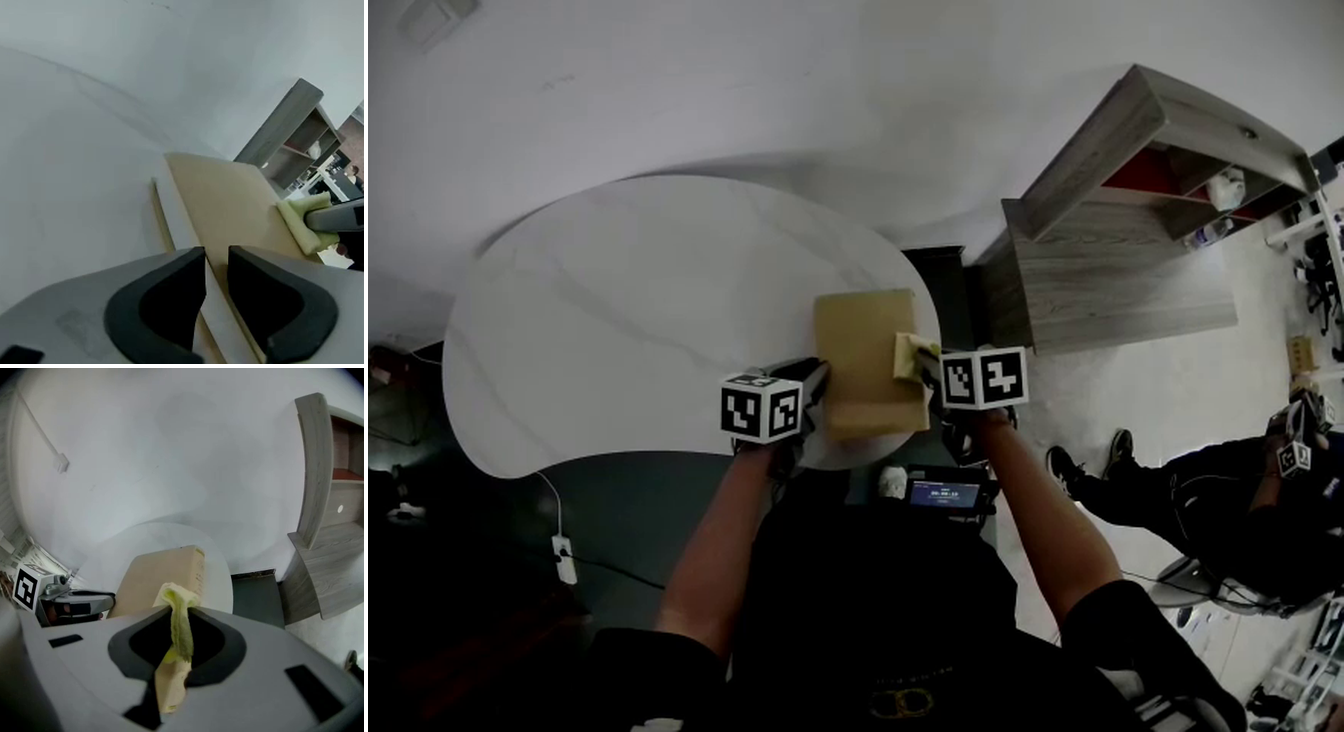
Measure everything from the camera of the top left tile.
I'm trying to tell which is farther from the camera, the spot at pixel (98,72) or the book @ (227,197).
Answer: I think the spot at pixel (98,72).
how much further is the spot at pixel (94,105) than the spot at pixel (191,206) from the cam
Answer: About 0.102 m.
is the spot at pixel (153,88) behind the spot at pixel (146,184) depth-wise
(yes/no)
Answer: Yes
